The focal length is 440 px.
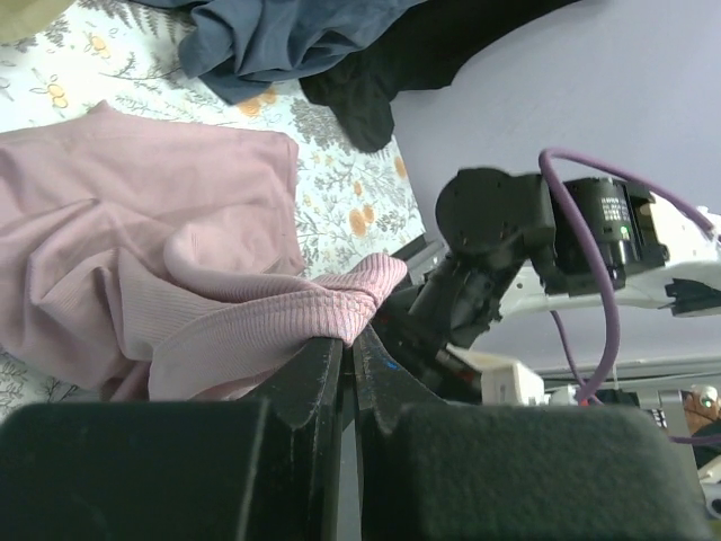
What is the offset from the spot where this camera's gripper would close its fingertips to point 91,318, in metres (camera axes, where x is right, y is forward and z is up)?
(-0.142, 0.092, -0.006)

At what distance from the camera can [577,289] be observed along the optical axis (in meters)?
0.318

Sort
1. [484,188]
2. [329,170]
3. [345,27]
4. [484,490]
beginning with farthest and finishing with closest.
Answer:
[329,170], [345,27], [484,188], [484,490]

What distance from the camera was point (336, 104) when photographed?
0.604 metres

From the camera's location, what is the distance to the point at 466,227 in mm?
282

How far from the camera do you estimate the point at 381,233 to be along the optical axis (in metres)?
0.660

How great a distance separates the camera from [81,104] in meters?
0.310

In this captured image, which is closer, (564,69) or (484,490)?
(484,490)

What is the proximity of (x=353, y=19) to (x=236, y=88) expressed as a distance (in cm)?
13.7

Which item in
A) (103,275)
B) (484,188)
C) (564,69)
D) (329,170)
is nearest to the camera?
(103,275)

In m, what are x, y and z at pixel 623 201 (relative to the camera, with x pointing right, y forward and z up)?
(0.196, 0.316, 0.053)

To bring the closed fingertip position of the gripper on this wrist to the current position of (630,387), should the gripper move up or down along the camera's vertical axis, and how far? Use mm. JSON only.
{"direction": "down", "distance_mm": 172}

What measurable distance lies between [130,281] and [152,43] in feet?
0.822

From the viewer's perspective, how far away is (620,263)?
0.303 m

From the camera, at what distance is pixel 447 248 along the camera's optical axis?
87.2cm

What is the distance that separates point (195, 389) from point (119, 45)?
0.327 m

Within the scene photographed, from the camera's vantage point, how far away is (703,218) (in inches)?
14.04

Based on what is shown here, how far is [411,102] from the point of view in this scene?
2.568ft

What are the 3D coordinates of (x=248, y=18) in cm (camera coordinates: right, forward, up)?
(-8.9, 37.7, 22.0)

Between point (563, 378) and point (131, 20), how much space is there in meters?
0.802

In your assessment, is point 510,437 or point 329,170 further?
point 329,170

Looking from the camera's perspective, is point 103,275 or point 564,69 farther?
point 564,69

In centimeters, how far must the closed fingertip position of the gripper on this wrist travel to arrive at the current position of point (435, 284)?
20.4

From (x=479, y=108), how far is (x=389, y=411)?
2.487ft

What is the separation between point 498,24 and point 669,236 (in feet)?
1.486

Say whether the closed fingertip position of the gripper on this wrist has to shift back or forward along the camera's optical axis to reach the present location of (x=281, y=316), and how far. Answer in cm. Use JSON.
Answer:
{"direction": "back", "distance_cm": 2.5}

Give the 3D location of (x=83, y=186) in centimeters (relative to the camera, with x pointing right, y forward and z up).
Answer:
(-17.5, 28.6, 5.7)
